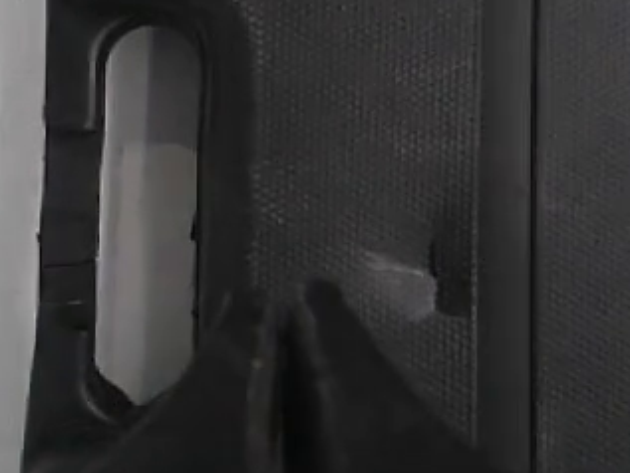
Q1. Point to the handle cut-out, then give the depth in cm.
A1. column 150, row 201, 27.3 centimetres

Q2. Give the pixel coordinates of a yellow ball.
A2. Can't see any yellow ball.

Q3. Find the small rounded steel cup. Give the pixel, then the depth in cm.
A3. Not visible.

